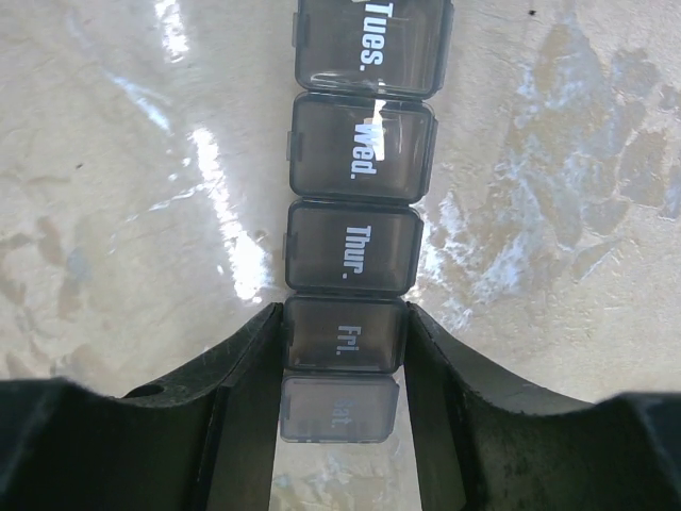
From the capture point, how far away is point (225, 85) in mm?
143

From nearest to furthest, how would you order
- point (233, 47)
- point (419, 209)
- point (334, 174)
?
point (334, 174)
point (233, 47)
point (419, 209)

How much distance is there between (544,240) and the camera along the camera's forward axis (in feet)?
0.550

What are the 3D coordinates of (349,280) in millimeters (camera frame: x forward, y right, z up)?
(125, 0, -5)

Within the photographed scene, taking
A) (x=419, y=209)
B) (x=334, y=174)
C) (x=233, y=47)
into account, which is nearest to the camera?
(x=334, y=174)

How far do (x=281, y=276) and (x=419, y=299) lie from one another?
0.188 ft

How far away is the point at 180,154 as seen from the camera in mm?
150

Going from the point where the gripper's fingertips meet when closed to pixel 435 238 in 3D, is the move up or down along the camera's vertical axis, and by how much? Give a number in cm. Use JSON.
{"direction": "up", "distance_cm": 2.7}

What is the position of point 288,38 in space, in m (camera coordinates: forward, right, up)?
(0.139, -0.020, 0.075)

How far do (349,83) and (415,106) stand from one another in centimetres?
1.9

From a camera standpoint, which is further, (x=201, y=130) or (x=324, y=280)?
(x=201, y=130)

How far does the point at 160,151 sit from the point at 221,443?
0.116 m

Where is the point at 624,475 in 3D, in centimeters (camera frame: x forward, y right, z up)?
(3.7, 2.5, -1.9)

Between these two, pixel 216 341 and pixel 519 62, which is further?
pixel 216 341

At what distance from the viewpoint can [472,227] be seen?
0.540 ft

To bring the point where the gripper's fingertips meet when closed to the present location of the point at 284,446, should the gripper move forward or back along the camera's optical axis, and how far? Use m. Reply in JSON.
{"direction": "forward", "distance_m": 0.045}

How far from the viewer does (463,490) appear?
7.4cm

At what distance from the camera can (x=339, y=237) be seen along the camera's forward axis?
0.121 meters

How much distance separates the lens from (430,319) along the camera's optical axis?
12.6 cm

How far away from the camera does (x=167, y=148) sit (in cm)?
14.9

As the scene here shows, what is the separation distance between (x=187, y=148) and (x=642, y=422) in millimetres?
151

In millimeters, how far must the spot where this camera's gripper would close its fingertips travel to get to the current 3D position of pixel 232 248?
51

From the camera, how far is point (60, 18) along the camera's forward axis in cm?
13.4

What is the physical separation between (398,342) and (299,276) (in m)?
0.038

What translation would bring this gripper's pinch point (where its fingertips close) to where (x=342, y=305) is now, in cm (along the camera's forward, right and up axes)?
(-2.2, -0.1, 0.5)

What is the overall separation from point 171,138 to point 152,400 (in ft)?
0.364
